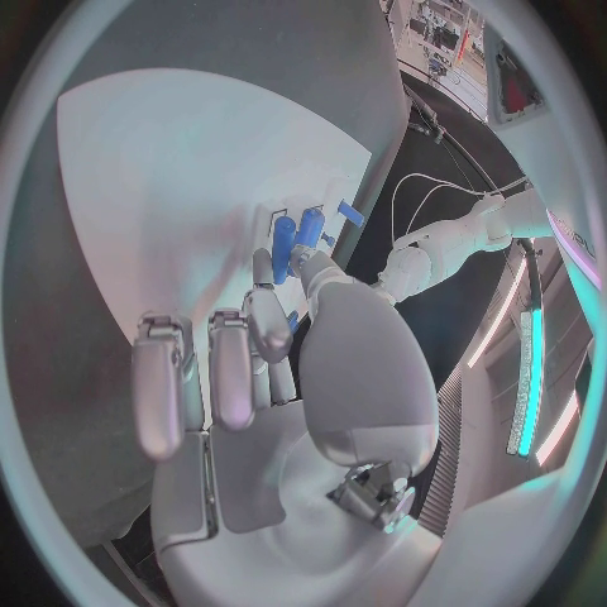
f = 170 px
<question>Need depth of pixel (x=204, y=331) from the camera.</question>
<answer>about 13.8 centimeters</answer>
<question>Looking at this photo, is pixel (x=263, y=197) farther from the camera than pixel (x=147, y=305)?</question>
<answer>yes</answer>
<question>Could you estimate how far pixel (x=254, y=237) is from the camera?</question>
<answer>about 13.3 centimeters</answer>
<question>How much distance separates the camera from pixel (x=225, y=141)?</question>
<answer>about 7.0 centimeters</answer>
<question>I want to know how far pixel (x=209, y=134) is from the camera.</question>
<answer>about 6.1 centimeters</answer>
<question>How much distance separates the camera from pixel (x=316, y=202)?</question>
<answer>about 18.9 centimeters</answer>
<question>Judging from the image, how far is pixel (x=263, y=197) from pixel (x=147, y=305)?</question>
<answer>about 9.9 centimeters</answer>
